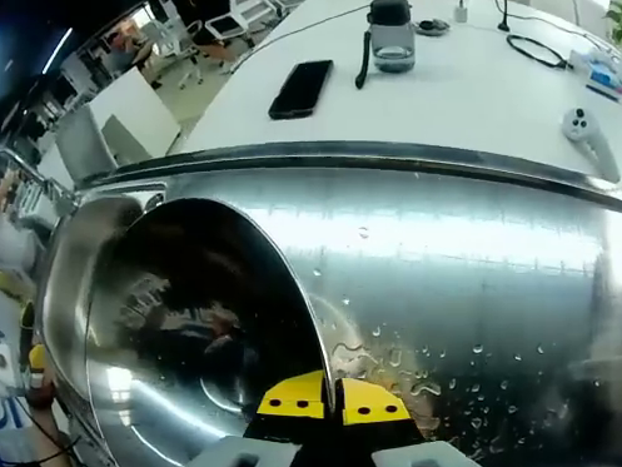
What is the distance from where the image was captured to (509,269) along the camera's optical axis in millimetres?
159

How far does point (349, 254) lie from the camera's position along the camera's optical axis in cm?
20.3

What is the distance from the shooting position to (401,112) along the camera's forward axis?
1.048 ft

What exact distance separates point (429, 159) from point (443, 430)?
0.220 m

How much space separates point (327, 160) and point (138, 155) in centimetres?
201.9

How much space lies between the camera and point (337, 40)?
47.4 centimetres

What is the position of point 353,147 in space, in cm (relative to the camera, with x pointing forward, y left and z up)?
(24.1, -3.9, 8.3)

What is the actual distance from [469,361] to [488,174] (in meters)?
0.162

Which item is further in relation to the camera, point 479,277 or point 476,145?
point 476,145

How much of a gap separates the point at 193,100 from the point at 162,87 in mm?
1390

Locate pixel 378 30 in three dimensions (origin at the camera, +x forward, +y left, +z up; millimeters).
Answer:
(307, -92, 312)

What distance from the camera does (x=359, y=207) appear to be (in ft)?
0.717

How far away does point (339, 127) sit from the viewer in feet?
1.089

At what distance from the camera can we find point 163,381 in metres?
0.158

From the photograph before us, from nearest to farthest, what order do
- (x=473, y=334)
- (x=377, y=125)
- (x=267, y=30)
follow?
(x=473, y=334), (x=377, y=125), (x=267, y=30)

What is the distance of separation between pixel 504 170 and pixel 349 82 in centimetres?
29.3

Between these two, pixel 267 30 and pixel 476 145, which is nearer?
pixel 476 145

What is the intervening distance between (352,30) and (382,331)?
641mm

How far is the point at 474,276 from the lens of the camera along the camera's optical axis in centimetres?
16.7

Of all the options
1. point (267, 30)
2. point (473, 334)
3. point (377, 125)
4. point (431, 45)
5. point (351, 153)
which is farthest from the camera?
point (267, 30)

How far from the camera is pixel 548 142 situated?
0.783 feet

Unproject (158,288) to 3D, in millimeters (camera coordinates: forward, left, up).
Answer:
(173, 116, -39)

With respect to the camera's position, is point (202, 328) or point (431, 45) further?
point (431, 45)
